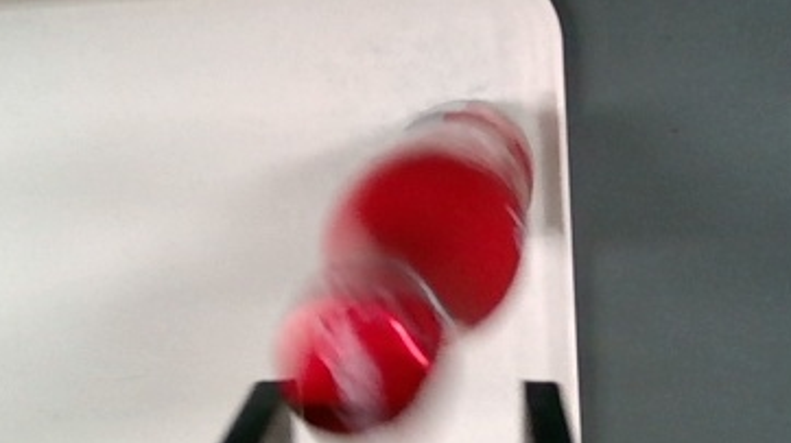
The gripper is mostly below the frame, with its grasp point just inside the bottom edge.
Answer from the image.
Prompt: Horizontal and vertical move so the jaws point at the coke bottle @ 405,269?
Response: right 0.1 cm and up 2.1 cm

Prompt: how far ahead of the gripper tips is the coke bottle @ 405,269 along its axis
Response: approx. 3.0 cm

